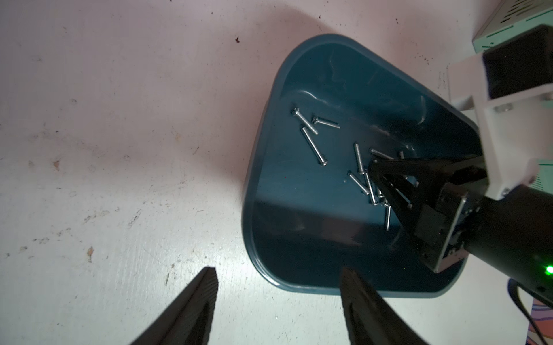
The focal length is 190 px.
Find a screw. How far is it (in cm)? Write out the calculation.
Pixel: (323, 161)
Opposite edges: (301, 127), (325, 165)
Span in the image = √((325 - 301)² + (165 - 127)²) = 45 px
Actual span ≈ 4.3 cm
Distance = focal length · actual span / span in the image = 190 · 4.3 / 45 = 18.2 cm
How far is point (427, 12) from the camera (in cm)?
24.6
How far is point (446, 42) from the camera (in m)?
0.26
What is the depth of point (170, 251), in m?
0.16
